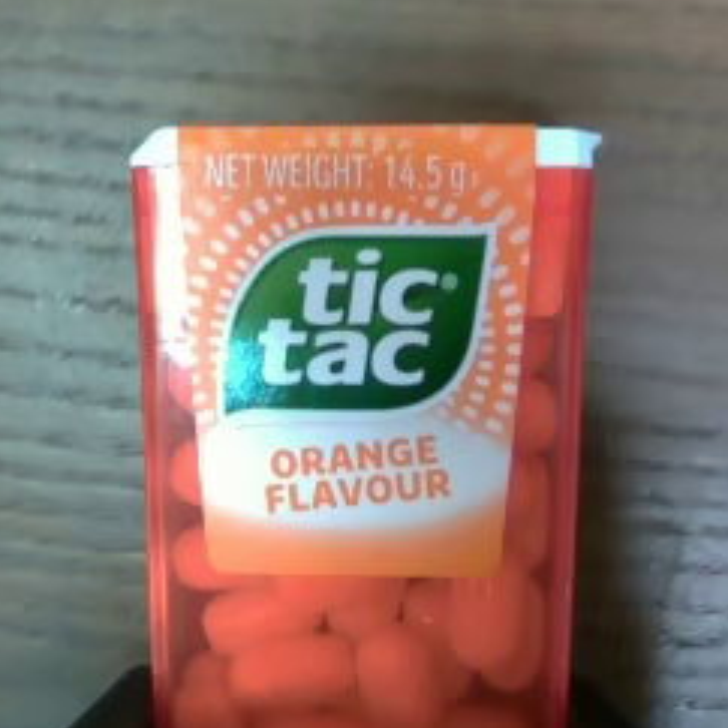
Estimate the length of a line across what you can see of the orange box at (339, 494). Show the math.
Real size ~ 3.4 cm
Edges: (148, 494), (576, 494)
Size in pixels = 576 - 148 = 428 px
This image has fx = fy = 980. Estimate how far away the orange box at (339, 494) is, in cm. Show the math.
Depth = focal length * real size / size in pixels = 980 * 3.4 / 428 = 7.8 cm
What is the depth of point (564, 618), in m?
0.079
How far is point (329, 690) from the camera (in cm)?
7.9
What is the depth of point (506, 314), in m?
0.075
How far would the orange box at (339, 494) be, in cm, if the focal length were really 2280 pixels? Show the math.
Depth = focal length * real size / size in pixels = 2280 * 3.4 / 428 = 18.1 cm
